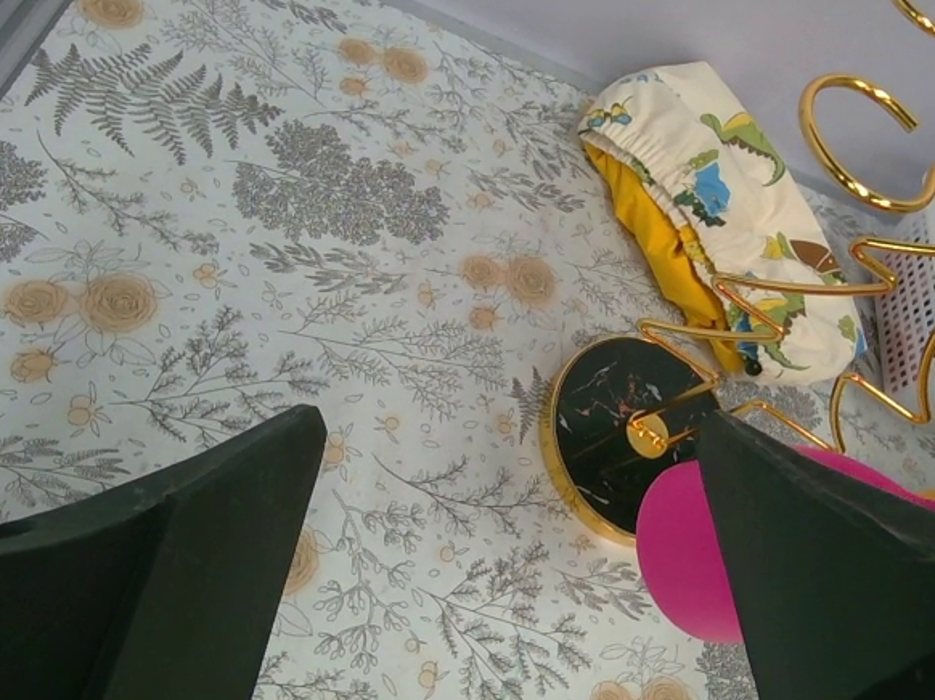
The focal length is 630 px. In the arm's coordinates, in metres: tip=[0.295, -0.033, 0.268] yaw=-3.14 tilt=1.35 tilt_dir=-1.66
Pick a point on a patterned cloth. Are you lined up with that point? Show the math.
Patterned cloth: at (283, 193)
Going straight down, the gripper lands at: (343, 555)
Error right in the image ≈ -0.071 m
Error up in the image ≈ 0.240 m
Image right, in the arm's axes = (cos(yaw), sin(yaw)) = (cos(-3.14), sin(-3.14)) = (-1.000, -0.002)
Image up, in the arm's axes = (-sin(yaw), cos(yaw)) = (0.002, -1.000)
Move = error right * image right + error up * image up = -0.071 * (-1.000, -0.002) + 0.240 * (0.002, -1.000) = (0.071, -0.240) m
Goal = tip + move = (0.295, -0.033) + (0.071, -0.240) = (0.366, -0.273) m
Length of the move = sqrt(0.071^2 + (-0.240)^2) = 0.250 m
Lined up (within 0.02 m)? 0.250 >= 0.02, so no
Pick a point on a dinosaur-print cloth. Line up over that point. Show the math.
Dinosaur-print cloth: at (733, 209)
Going straight down, the gripper lands at: (343, 555)
Error right in the image ≈ 0.283 m
Error up in the image ≈ 0.289 m
Image right, in the arm's axes = (cos(yaw), sin(yaw)) = (cos(-3.14), sin(-3.14)) = (-1.000, -0.002)
Image up, in the arm's axes = (-sin(yaw), cos(yaw)) = (0.002, -1.000)
Move = error right * image right + error up * image up = 0.283 * (-1.000, -0.002) + 0.289 * (0.002, -1.000) = (-0.282, -0.290) m
Goal = tip + move = (0.295, -0.033) + (-0.282, -0.290) = (0.013, -0.323) m
Length of the move = sqrt((-0.282)^2 + (-0.290)^2) = 0.405 m
Lined up already (within 0.02 m)? 0.405 >= 0.02, so no
